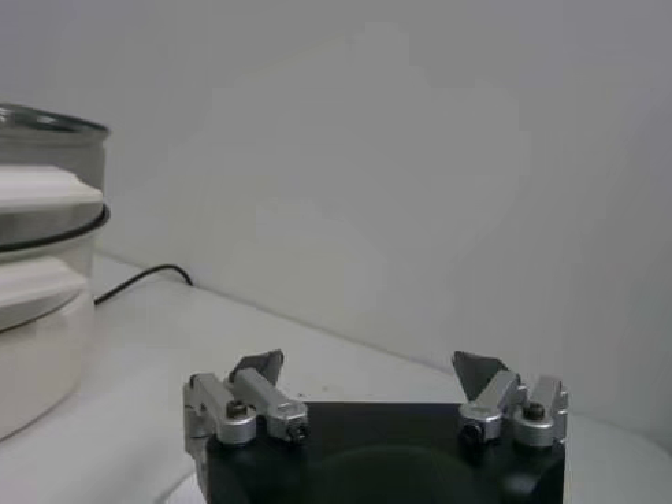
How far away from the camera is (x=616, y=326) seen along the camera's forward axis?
459mm

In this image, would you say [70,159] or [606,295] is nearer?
[70,159]

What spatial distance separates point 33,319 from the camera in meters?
0.316

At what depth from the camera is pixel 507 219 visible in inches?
19.04

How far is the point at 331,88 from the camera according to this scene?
1.761 ft

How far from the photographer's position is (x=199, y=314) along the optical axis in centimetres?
58.1

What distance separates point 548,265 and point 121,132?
61.7 centimetres

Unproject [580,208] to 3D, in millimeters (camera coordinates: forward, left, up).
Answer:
(454, -253, 44)

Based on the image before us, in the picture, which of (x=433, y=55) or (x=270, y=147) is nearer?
(x=433, y=55)

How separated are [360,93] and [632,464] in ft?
1.571

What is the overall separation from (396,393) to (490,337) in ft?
0.430

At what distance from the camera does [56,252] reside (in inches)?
12.18

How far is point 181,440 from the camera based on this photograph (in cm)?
35.9

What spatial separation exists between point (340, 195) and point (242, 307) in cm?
21.0

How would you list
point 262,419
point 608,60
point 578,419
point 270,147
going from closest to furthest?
1. point 262,419
2. point 608,60
3. point 578,419
4. point 270,147

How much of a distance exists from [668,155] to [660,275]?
118 millimetres

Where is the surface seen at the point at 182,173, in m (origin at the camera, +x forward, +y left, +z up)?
(0.643, 0.218, 0.112)

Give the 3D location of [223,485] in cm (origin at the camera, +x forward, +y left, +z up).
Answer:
(12.9, 3.2, -6.7)

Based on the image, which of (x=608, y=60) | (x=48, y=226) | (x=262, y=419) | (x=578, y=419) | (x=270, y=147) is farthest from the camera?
(x=270, y=147)

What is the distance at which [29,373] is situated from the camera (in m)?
0.322

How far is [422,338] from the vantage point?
1.789ft

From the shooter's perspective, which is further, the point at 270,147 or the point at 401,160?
the point at 270,147

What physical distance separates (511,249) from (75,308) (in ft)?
1.386
